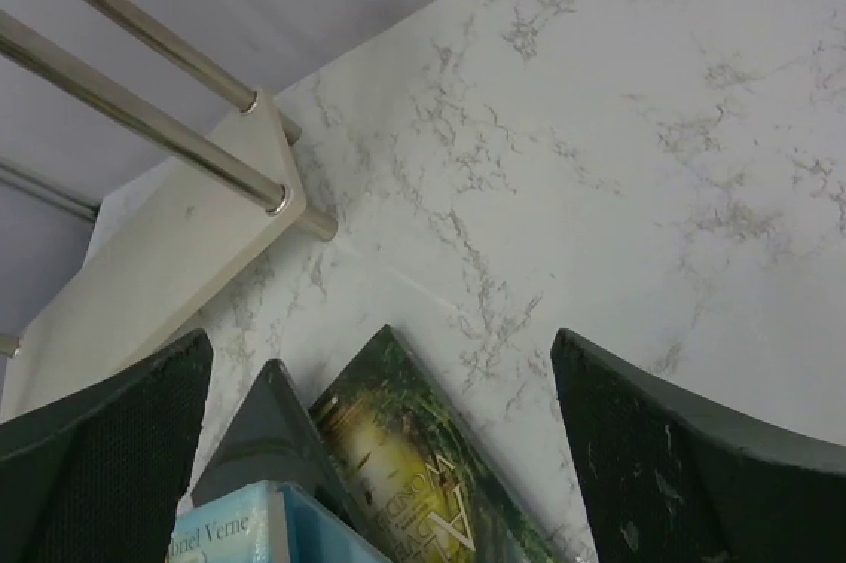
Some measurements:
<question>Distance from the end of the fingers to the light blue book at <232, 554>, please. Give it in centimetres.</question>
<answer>about 23.4 cm</answer>
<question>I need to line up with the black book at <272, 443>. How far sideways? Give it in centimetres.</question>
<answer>left: 8.2 cm</answer>
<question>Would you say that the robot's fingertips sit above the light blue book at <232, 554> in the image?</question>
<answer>yes</answer>
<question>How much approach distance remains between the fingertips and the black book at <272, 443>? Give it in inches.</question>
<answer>about 3.8 in</answer>
